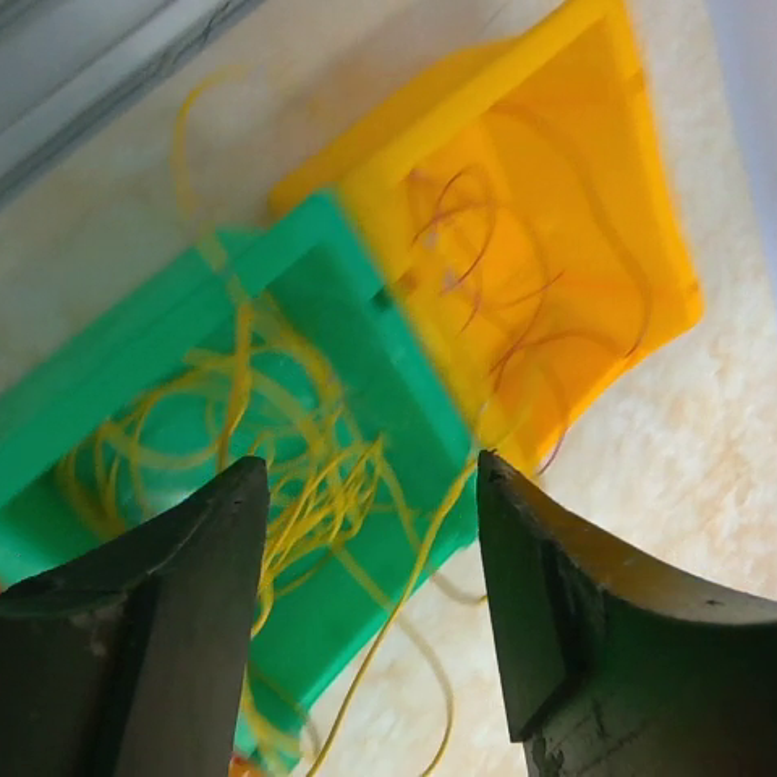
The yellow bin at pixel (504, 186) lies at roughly 11.1 in from the camera.
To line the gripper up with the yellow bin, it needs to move 2.3 in to the right.
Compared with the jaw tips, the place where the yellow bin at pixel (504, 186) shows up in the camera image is higher.
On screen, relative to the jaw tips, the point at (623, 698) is lower.
